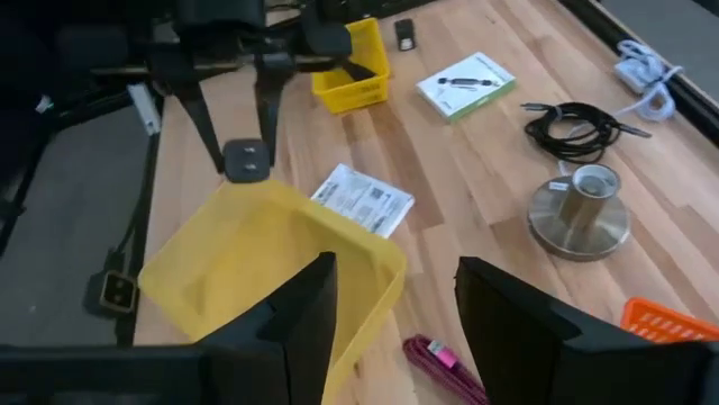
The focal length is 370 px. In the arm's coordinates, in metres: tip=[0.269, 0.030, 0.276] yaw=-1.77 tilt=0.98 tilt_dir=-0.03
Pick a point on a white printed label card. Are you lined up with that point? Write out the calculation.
White printed label card: at (362, 199)
Going straight down, the gripper lands at: (456, 391)
Error right in the image ~ -0.086 m
Error up in the image ~ 0.220 m
Image right, in the arm's axes = (cos(yaw), sin(yaw)) = (cos(-1.77), sin(-1.77)) = (-0.198, -0.980)
Image up, in the arm's axes = (-sin(yaw), cos(yaw)) = (0.980, -0.198)
Move = error right * image right + error up * image up = -0.086 * (-0.198, -0.980) + 0.220 * (0.980, -0.198) = (0.233, 0.041) m
Goal = tip + move = (0.269, 0.030) + (0.233, 0.041) = (0.502, 0.071) m
Distance to move = sqrt(0.233**2 + 0.041**2) = 0.237 m
Lined up (within 0.02 m)? 0.237 >= 0.02, so no
